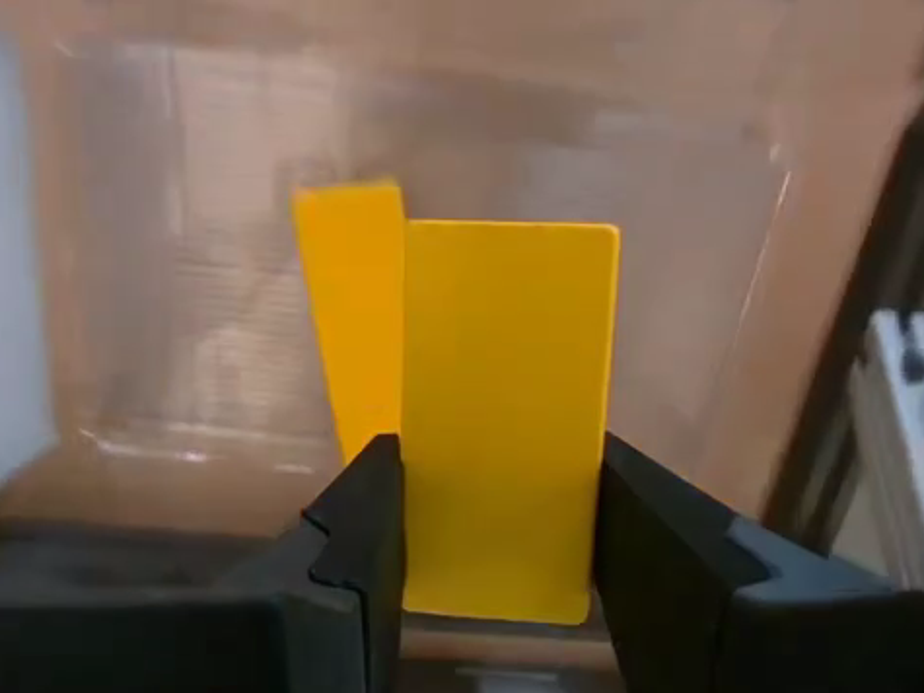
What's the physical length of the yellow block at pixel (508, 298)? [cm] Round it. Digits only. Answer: 6
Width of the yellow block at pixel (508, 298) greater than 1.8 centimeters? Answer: Yes.
